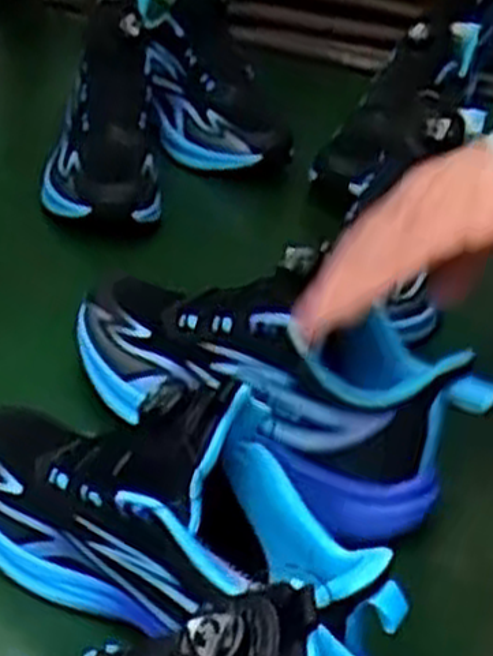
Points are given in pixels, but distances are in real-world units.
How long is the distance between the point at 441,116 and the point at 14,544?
0.46 meters

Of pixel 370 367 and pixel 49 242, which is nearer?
pixel 370 367

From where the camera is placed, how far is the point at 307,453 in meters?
0.63

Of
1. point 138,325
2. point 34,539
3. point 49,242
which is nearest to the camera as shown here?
point 34,539

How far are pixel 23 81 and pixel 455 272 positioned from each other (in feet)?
3.71

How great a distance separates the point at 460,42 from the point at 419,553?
0.60 m

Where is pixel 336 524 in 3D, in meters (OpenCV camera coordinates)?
(0.054, 0.117, 0.637)

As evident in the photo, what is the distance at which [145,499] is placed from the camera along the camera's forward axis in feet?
1.59

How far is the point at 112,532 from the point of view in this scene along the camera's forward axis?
50.9 cm

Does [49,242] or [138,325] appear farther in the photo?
[49,242]

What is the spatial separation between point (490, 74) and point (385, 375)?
33.66 inches

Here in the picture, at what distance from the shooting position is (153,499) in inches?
18.91

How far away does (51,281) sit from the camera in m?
0.89

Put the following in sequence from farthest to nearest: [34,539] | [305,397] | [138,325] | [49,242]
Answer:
[49,242] → [138,325] → [305,397] → [34,539]

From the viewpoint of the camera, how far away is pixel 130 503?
489 millimetres

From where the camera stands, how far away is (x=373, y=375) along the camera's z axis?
648mm

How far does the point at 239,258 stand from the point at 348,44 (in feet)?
1.79

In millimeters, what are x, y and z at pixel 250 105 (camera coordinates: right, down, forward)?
(3, -211, 1077)

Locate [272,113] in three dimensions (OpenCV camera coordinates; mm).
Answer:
(24, -204, 1080)

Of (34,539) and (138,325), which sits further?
(138,325)

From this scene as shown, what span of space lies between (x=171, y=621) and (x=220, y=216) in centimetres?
52.6

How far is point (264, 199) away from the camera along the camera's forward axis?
3.373 feet

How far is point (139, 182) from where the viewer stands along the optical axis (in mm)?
909
